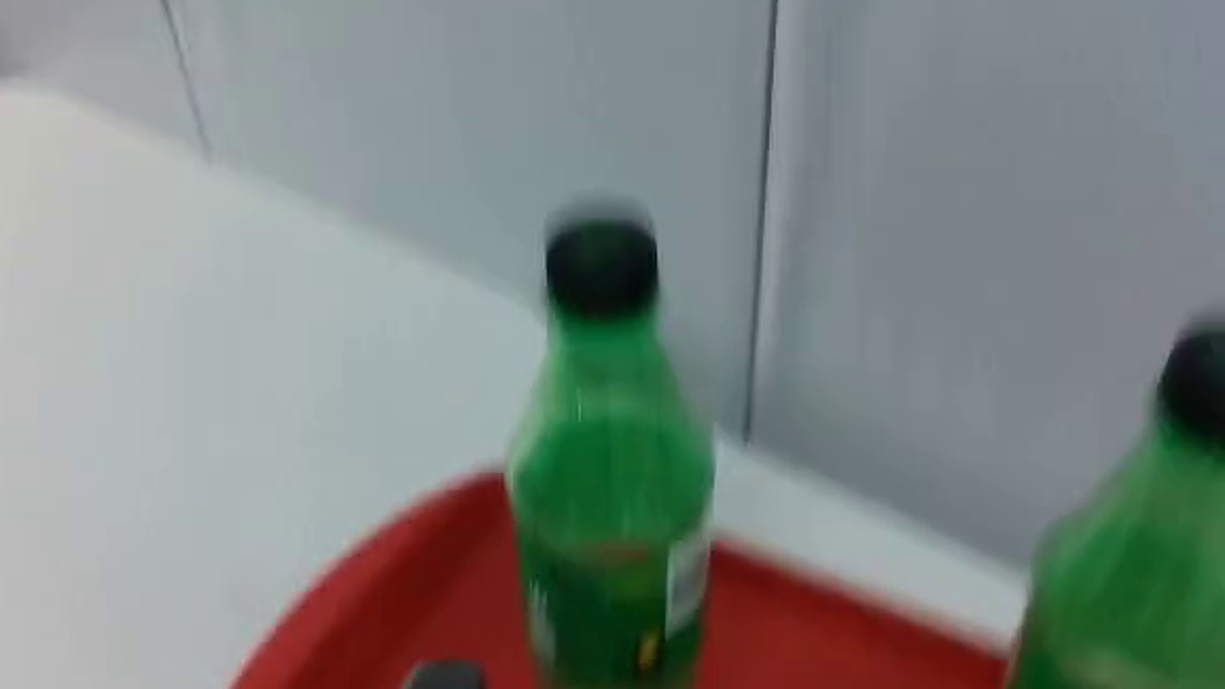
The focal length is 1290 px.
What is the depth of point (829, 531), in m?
0.60
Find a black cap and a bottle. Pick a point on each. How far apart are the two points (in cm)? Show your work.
Black cap: at (600, 257), depth ≈ 34.1 cm
Bottle: at (611, 458), depth ≈ 36.6 cm
Offset across the image ≈ 5.5 cm
Depth offset = 36.6 - 34.1 = 2.5 cm
Straight-line distance = √(offset across the image² + depth offset²) = √(5.5² + 2.5²) = 6.0 cm
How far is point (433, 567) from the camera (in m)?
0.56
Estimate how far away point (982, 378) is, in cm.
54.8
